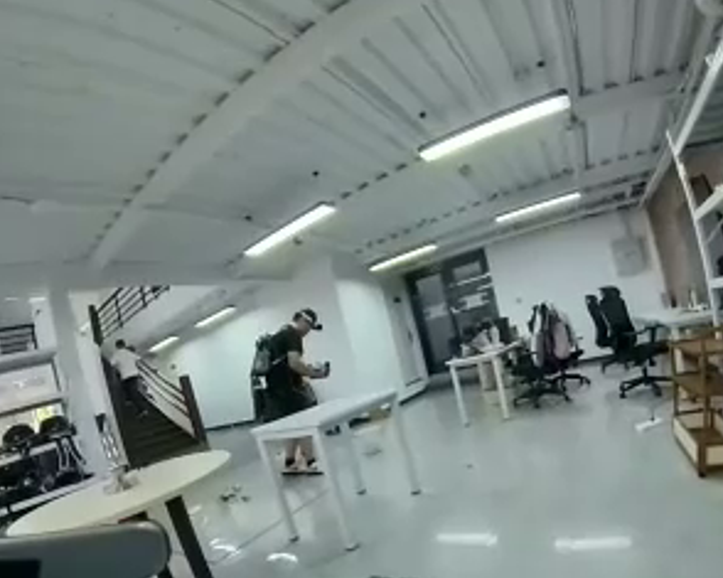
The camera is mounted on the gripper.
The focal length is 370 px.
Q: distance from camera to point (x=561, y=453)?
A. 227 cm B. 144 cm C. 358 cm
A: A
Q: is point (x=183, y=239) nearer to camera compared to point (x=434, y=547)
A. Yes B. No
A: B
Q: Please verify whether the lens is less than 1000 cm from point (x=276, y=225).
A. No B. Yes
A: B
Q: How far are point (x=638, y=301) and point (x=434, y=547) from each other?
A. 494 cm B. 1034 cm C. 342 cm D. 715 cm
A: A
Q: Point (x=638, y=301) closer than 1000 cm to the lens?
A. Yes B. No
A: A
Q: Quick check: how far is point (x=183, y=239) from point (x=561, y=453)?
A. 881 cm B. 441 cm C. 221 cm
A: B
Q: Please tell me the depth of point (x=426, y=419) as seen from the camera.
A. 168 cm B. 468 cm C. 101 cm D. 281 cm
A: B
